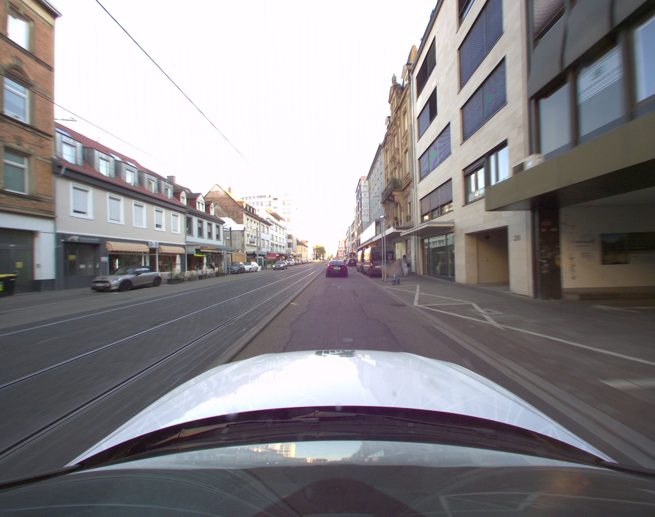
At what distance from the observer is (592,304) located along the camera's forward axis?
7.14m

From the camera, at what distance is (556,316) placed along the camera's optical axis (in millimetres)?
5935

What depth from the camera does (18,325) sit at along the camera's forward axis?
6.62 metres

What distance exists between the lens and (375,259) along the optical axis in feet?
74.4

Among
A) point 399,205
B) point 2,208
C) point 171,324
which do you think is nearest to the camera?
point 171,324

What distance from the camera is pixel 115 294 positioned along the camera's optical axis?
13425 millimetres

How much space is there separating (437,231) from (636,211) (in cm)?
847

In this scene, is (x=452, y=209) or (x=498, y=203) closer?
(x=498, y=203)

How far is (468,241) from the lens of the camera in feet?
41.4

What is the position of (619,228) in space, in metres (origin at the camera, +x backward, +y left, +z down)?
(-8.01, -9.39, -0.92)

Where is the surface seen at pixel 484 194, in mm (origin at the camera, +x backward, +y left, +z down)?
(-8260, -5144, -2093)

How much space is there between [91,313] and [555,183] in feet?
43.0

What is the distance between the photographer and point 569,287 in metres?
8.00

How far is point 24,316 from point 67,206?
10.5 meters

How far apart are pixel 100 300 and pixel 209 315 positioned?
29.9 feet

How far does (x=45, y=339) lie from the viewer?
16.1ft

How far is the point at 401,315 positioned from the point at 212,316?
5087 mm

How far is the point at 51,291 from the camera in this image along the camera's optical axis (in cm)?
1415

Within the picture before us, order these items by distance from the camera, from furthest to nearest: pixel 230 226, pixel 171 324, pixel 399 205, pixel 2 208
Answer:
pixel 230 226 > pixel 399 205 > pixel 2 208 > pixel 171 324

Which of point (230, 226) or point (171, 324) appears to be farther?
point (230, 226)

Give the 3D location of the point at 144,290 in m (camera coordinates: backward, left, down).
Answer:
(-15.42, 11.79, 2.05)

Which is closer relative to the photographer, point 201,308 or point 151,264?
point 201,308

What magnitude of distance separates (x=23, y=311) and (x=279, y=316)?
10.7 meters
